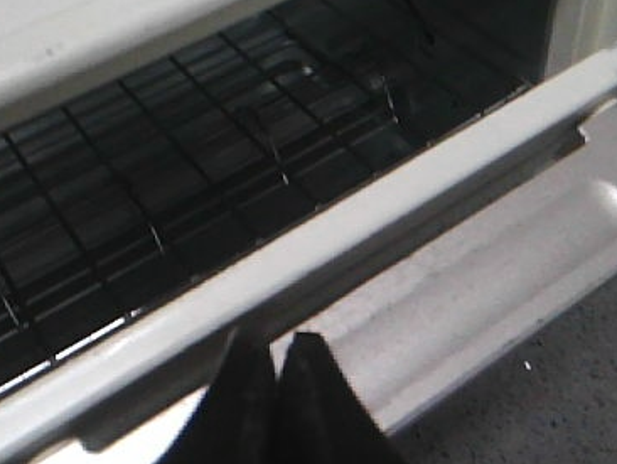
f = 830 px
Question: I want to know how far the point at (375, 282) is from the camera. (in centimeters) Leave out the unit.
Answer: 19.2

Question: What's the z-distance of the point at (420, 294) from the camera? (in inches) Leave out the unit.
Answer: 7.4

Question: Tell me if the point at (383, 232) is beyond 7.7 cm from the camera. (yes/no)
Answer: Yes.

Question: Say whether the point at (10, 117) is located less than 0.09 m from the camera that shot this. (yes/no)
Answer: No.

